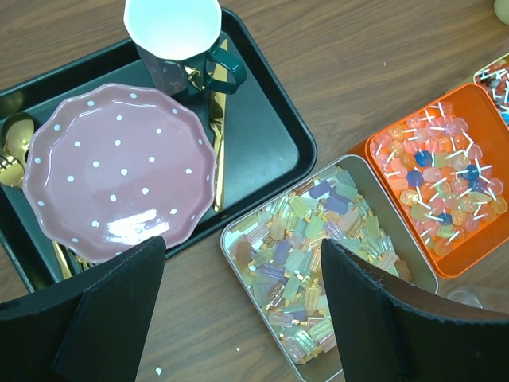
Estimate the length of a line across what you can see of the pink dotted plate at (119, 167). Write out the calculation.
Physical span ≈ 19.5 cm
Opposite edges: (24, 192), (212, 148)
Apparent span = √((212 - 24)² + (192 - 148)²) = 193 px
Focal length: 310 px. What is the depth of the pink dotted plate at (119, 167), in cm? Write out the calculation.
Distance from the camera = focal length · physical span / apparent span = 310 · 19.5 / 193 = 31.3 cm
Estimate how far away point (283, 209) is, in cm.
37.2
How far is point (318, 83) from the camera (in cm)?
40.9
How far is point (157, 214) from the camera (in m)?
0.342
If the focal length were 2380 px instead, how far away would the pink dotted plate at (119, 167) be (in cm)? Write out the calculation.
Distance from the camera = focal length · physical span / apparent span = 2380 · 19.5 / 193 = 240.5 cm
